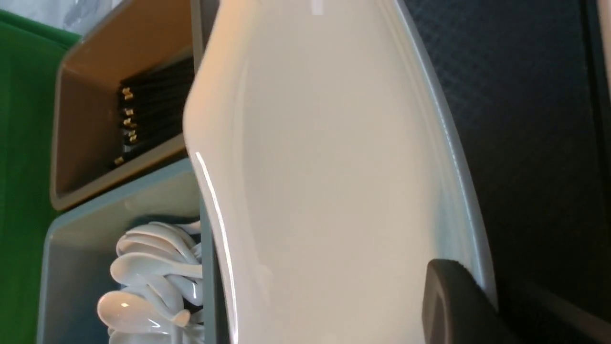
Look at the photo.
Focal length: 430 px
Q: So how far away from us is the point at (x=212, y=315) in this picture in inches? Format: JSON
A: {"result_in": 13.7}
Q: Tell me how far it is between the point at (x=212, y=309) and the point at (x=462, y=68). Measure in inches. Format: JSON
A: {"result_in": 10.8}
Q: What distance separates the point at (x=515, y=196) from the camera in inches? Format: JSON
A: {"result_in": 11.7}
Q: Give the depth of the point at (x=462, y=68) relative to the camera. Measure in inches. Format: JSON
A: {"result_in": 13.2}
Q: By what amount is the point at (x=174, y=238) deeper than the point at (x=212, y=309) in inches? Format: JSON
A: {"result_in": 4.7}
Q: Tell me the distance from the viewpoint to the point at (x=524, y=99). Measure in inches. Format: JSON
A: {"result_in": 12.0}
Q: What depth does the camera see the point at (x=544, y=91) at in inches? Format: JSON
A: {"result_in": 11.7}
